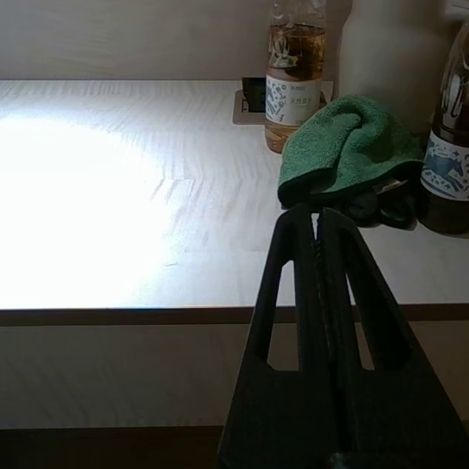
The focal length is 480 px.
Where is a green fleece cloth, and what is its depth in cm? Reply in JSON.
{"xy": [353, 149], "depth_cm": 47.8}
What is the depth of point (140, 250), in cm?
43.1
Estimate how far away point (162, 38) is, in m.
0.737
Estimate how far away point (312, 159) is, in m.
0.478
